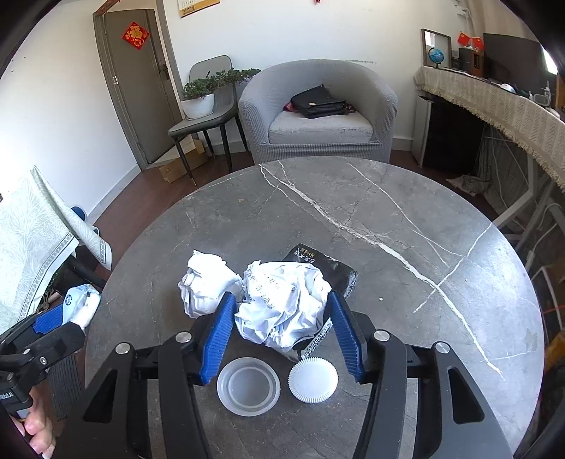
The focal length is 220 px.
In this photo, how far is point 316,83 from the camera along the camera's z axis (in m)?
1.077

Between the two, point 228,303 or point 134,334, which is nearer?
point 228,303

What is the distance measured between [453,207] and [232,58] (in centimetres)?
158.3

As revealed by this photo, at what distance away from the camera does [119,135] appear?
5.006ft

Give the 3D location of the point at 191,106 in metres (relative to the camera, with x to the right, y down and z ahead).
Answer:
(-0.552, -0.803, 1.058)

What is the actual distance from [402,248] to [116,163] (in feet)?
7.777

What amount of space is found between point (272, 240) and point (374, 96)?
923mm

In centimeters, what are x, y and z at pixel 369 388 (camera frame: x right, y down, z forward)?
(5.6, 9.6, 10.5)

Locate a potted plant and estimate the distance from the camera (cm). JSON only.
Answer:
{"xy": [201, 95], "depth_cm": 99.2}

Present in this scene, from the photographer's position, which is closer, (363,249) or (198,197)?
(363,249)

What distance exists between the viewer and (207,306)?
0.406 ft

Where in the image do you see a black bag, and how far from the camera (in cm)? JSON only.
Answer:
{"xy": [321, 102], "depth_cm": 95.9}

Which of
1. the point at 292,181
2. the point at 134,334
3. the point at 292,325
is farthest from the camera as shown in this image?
the point at 292,181

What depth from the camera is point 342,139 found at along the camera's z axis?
0.862m

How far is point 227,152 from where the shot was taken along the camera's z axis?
1.183 metres

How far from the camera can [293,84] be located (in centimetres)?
107.6

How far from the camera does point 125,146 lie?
5.385 ft

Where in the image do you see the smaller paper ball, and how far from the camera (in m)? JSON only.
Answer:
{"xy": [205, 286], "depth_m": 0.125}

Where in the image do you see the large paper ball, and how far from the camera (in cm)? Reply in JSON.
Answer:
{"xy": [283, 304], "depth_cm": 10.7}

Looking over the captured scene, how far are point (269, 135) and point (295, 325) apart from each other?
0.954 m

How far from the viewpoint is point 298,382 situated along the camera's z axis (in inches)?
4.29
